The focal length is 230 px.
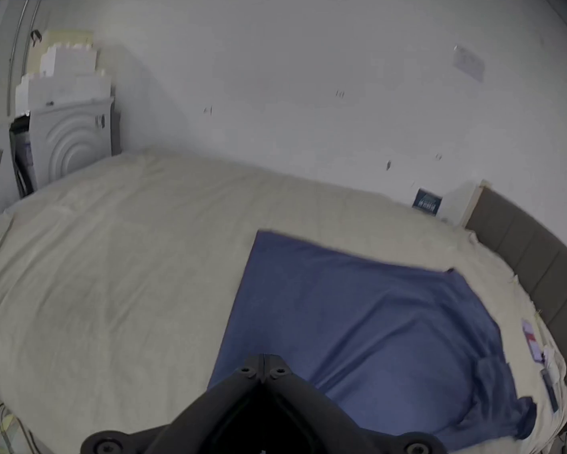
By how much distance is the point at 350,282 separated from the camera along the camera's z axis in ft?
1.405

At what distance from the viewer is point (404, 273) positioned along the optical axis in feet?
1.634

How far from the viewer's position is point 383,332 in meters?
0.331

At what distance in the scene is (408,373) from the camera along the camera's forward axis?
0.875ft

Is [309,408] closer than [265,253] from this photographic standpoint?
Yes

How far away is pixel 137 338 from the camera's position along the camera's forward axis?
22.9 centimetres

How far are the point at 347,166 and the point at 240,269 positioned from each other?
936 mm

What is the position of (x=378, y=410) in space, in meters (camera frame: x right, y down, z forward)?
(0.132, 0.231, 0.212)

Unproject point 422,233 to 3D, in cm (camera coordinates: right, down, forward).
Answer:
(55.2, 0.9, 79.5)

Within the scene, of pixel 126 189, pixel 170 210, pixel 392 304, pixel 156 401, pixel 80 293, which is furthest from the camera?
pixel 126 189

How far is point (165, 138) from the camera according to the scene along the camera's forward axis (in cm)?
114.5

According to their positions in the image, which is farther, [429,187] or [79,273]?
[429,187]

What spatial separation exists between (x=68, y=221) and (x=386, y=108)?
133.3cm

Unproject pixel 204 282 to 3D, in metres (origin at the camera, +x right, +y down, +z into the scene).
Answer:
(-0.130, 0.090, 0.348)

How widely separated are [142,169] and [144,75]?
73.3cm

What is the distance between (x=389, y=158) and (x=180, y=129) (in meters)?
1.137

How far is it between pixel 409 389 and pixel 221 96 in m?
1.311

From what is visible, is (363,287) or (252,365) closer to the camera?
(252,365)

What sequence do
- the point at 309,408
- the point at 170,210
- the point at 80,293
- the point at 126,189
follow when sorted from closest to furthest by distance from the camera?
the point at 309,408
the point at 80,293
the point at 170,210
the point at 126,189

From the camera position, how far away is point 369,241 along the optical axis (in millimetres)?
614

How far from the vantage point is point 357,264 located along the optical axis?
1.607 feet

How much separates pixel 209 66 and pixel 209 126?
13.07 inches

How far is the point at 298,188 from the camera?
897mm
